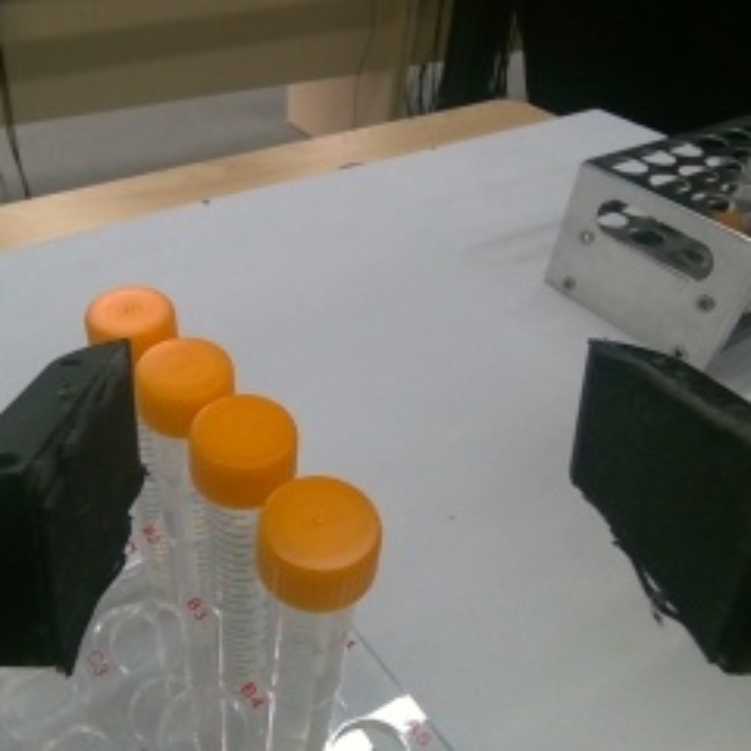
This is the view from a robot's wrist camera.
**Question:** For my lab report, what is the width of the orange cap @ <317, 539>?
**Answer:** I'd say 20 mm.

